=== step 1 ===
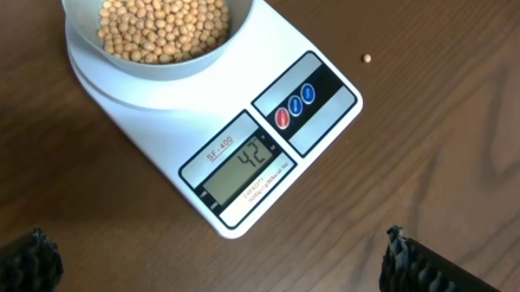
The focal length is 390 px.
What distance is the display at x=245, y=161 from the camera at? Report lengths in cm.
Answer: 27.0 cm
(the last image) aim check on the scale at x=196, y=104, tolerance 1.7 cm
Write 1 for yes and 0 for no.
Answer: 0
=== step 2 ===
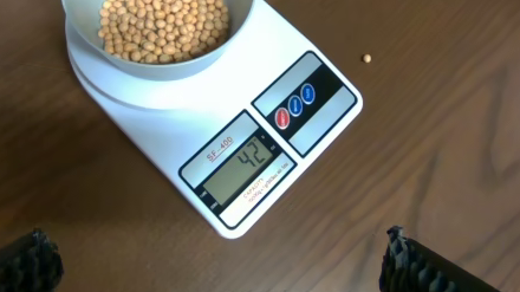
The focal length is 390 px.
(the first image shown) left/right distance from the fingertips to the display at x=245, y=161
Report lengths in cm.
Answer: right 1.5 cm
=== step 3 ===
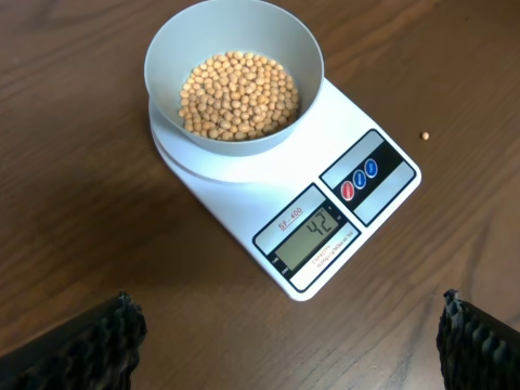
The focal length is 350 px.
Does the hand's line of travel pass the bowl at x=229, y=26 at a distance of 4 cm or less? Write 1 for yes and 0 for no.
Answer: 0
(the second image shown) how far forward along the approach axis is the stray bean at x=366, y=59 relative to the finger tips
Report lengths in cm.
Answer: 24.7 cm
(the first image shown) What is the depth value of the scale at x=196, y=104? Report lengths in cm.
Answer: 27.5 cm
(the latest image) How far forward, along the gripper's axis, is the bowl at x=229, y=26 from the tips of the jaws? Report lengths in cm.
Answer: 23.4 cm
